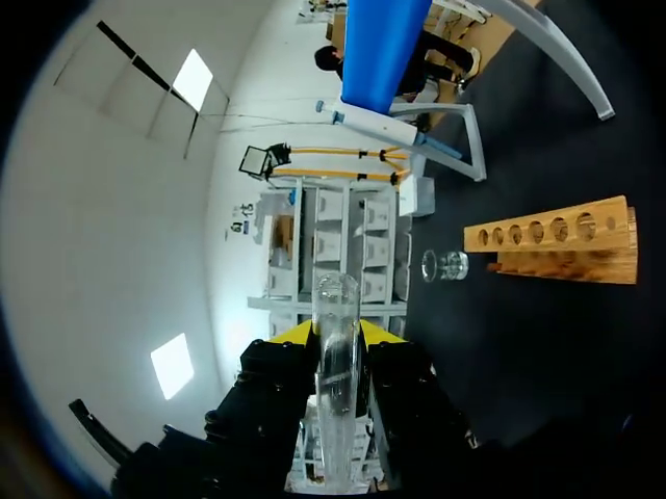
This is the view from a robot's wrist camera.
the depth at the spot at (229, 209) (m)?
2.39m.
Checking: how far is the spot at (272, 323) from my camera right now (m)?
1.94m.
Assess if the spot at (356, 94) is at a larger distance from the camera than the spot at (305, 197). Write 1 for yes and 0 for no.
0
